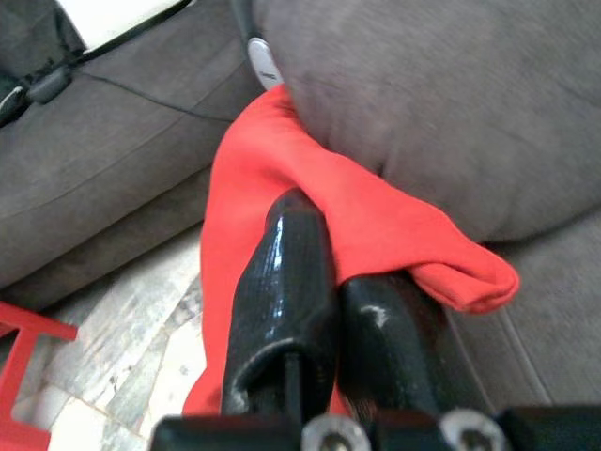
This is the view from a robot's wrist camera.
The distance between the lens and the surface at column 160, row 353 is 85.8 centimeters.
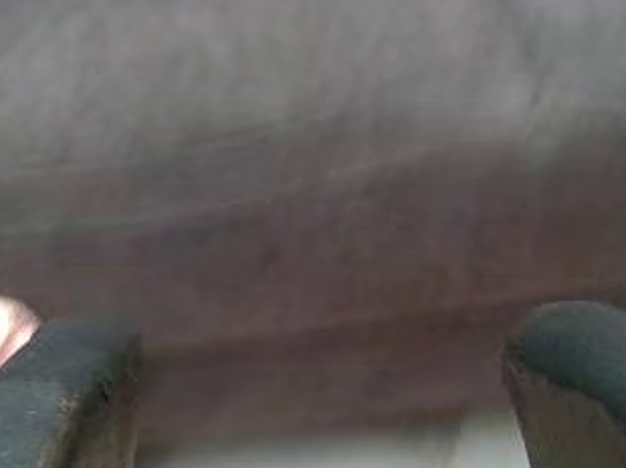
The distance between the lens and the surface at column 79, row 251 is 53.3 centimeters.
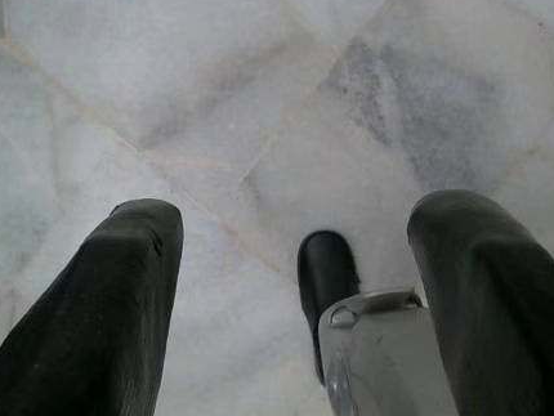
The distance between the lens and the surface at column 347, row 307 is 41.5 centimeters.
